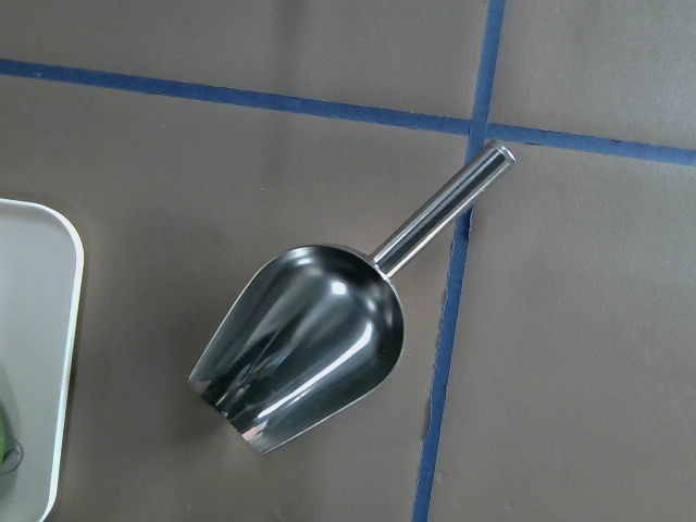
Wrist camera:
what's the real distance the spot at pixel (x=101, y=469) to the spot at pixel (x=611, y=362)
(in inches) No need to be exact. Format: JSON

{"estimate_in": 14}

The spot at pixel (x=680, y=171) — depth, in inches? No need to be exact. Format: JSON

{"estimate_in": 13}

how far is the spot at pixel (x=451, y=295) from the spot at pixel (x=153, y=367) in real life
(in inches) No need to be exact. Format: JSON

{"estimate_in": 8}

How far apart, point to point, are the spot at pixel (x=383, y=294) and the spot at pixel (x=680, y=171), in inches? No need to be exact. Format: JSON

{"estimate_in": 8}

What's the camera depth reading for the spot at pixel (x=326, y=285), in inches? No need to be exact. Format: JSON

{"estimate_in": 12}

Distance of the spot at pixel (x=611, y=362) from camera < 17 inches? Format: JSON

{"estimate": true}

